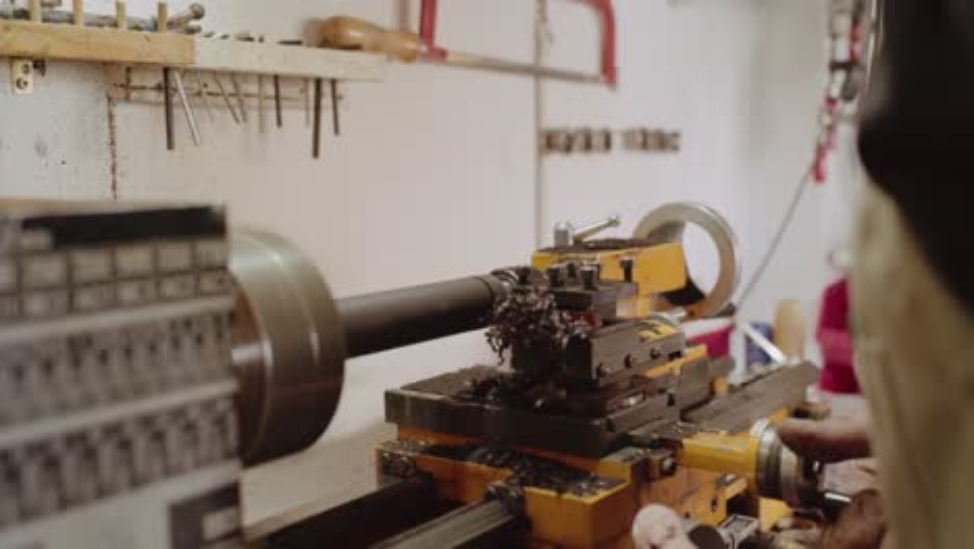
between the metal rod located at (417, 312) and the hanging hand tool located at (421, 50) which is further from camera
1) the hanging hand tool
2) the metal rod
1
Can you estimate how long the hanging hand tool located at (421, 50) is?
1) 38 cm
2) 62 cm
1
